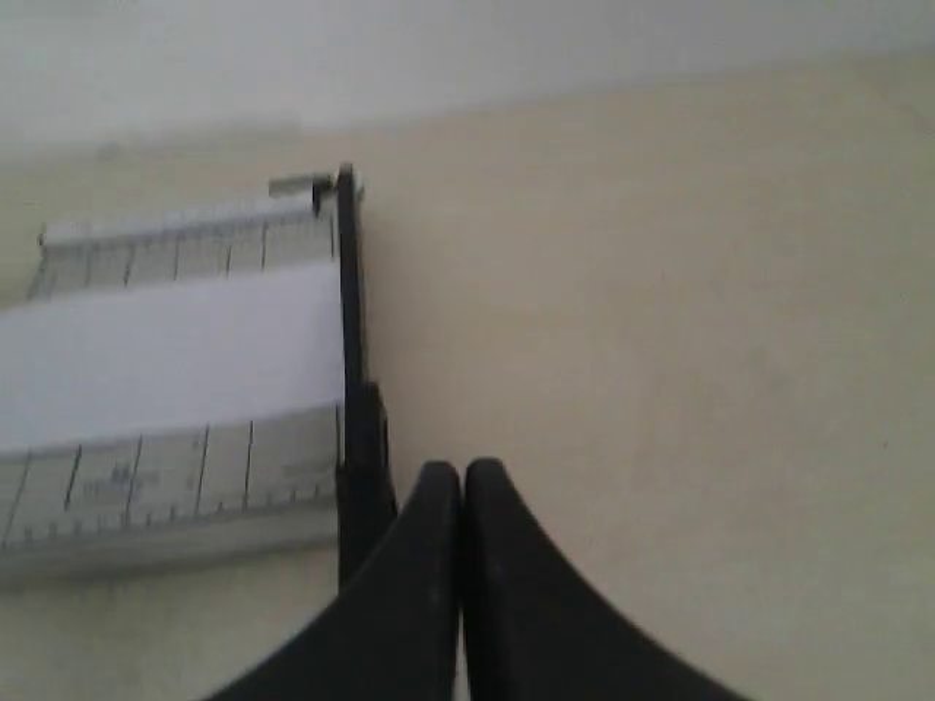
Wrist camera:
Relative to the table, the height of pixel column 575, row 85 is 2.5 centimetres.
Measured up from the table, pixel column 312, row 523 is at 3.5 centimetres.
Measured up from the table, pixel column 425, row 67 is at 5.6 centimetres.
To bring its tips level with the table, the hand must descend 19.6 centimetres.
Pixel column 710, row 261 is 0.0 centimetres above the table.
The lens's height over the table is 30.3 centimetres.
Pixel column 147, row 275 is 3.6 centimetres above the table.
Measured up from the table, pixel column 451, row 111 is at 1.7 centimetres.
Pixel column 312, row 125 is 2.0 centimetres above the table.
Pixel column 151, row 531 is 3.8 centimetres above the table.
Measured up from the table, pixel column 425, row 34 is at 8.1 centimetres.
